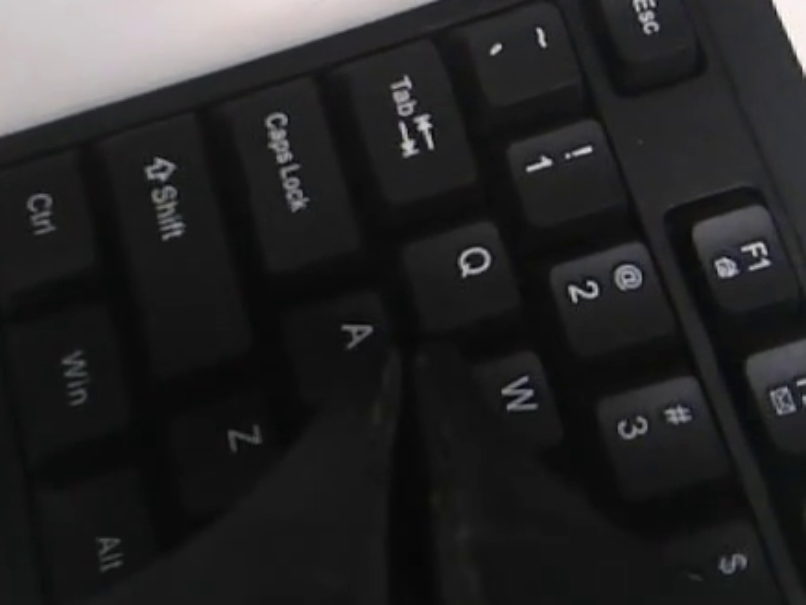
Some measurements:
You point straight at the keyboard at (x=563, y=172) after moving 0.02 m to the right and 0.03 m up.
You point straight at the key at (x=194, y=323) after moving 0.03 m to the left and 0.01 m up.
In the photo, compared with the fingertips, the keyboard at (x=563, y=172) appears higher.
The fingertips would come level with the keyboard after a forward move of 0.02 m.
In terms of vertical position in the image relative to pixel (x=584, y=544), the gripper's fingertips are further up.
